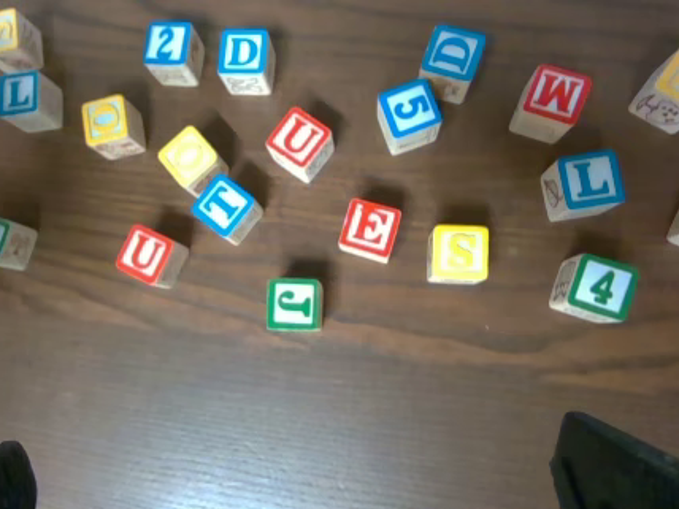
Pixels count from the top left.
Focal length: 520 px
**From the yellow cube seen at (x=460, y=243), is the gripper toward the left or right edge of the image?**
left

**Should the gripper move right or left so that it ends up closer to the red-faced cube seen at (x=372, y=219)?**
right

**Does forward motion of 15 cm put the gripper's fingertips on the far side of the point level with the yellow cube seen at (x=460, y=243)?**
no

**Going from the yellow cube seen at (x=460, y=243) to the green-faced cube seen at (x=294, y=294), what are the camera-frame left/right, up/down and forward/back distances? (in cm) No need to be exact. Use signs: + is left and down and forward.**
[+9, +3, +1]

